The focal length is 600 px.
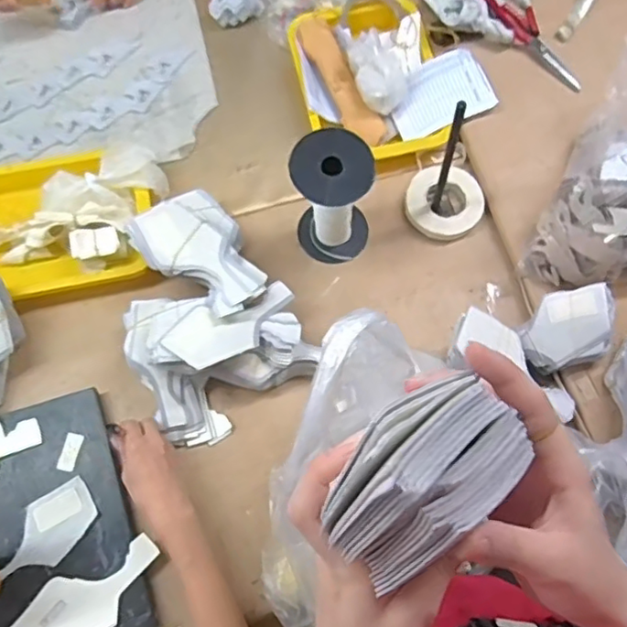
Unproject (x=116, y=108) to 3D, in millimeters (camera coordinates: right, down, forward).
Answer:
(-277, -285, 945)

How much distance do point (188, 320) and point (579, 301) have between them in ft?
1.539

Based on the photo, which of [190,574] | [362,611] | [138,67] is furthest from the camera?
[138,67]

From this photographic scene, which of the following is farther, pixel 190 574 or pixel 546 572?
pixel 190 574

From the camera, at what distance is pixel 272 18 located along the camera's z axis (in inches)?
38.31

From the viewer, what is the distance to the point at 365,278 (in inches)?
32.60

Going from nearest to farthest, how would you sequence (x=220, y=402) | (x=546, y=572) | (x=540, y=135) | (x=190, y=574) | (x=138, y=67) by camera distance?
(x=546, y=572), (x=190, y=574), (x=220, y=402), (x=540, y=135), (x=138, y=67)

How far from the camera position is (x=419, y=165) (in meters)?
0.877

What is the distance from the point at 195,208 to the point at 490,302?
0.411 m

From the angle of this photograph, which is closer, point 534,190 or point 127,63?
point 534,190

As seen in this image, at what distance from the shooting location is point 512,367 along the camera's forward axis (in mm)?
252

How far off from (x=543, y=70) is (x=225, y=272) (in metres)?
0.548

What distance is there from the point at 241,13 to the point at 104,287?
46.3 cm

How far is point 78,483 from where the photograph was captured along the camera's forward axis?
736 millimetres

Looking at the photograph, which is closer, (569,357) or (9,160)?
(569,357)

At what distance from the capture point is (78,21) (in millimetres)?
992

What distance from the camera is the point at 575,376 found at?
0.733m

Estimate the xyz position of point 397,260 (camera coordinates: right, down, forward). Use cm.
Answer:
(12.0, -6.8, 84.2)

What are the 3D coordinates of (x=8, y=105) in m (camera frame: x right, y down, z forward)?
(-0.431, -0.287, 0.959)

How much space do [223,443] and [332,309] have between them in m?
0.225

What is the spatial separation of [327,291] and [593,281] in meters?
0.344

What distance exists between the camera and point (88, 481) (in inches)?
28.98

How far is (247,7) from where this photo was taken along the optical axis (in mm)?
976
